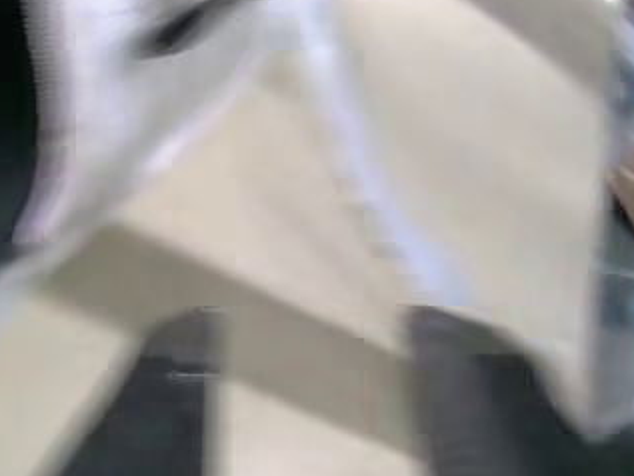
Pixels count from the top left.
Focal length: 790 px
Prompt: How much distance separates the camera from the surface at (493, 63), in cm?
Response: It's roughly 30.8 centimeters from the lens.

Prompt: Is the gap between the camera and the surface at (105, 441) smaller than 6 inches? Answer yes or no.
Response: Yes

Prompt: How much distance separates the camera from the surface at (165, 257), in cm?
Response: It's 18.3 centimeters away.

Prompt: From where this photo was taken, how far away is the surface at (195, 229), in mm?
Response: It's about 192 millimeters away.

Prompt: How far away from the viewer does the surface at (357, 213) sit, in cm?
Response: I'd say 22.5 centimeters.

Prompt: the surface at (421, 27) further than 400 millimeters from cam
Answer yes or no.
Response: No

